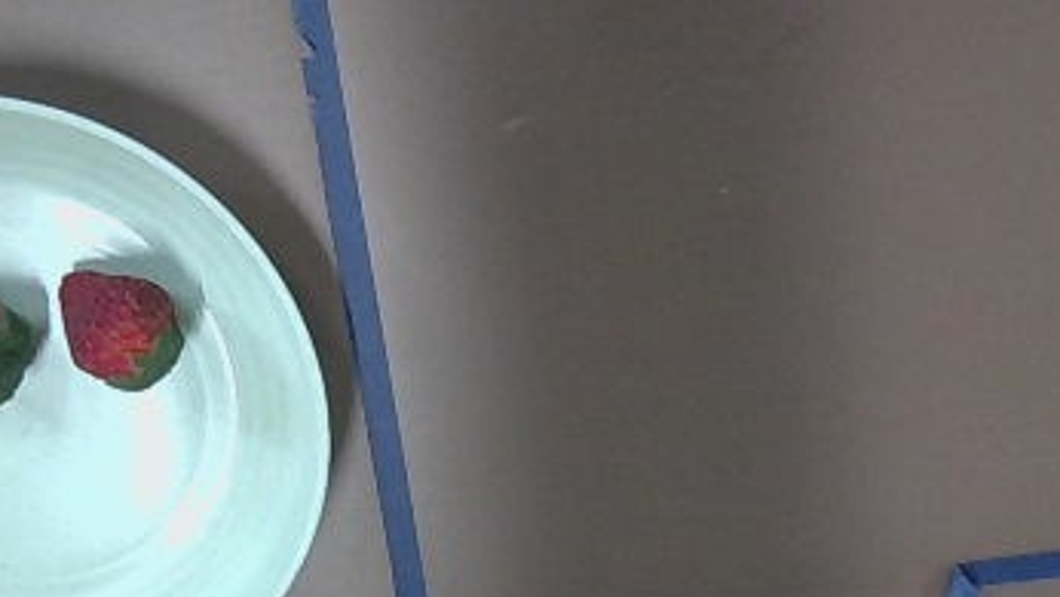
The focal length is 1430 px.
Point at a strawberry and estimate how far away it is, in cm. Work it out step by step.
Location: (124, 335)
Endpoints: (65, 330), (179, 330)
Apparent span = 179 - 65 = 114 px
Real span ≈ 3.1 cm
Distance = focal length · real span / apparent span = 1430 · 3.1 / 114 = 38.9 cm
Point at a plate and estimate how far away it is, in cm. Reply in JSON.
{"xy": [75, 543], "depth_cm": 44.2}
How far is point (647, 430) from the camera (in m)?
0.428
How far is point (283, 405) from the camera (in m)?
0.413
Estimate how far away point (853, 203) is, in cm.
40.1
